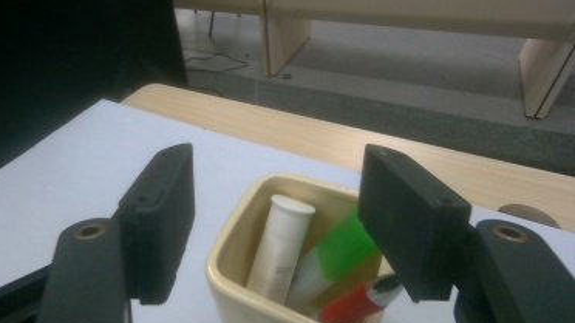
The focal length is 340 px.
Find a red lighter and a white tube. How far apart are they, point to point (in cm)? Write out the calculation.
Red lighter: pixel (353, 305), depth ≈ 13.2 cm
White tube: pixel (275, 248), depth ≈ 19.2 cm
Difference across the image ≈ 2.6 cm
Depth difference = 19.2 - 13.2 = 6.0 cm
Distance = √(difference across the image² + depth difference²) = √(2.6² + 6.0²) = 6.5 cm
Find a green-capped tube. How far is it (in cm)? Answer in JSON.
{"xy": [333, 258], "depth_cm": 18.2}
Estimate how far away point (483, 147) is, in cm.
135.5
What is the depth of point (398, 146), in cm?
40.8
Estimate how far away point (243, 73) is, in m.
2.012
